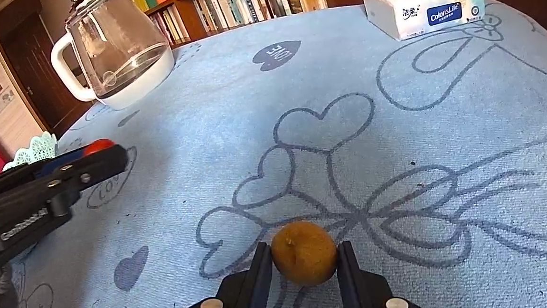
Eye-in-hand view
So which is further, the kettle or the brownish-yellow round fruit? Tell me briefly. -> The kettle is more distant.
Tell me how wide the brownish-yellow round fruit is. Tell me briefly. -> I'd say 2.8 cm.
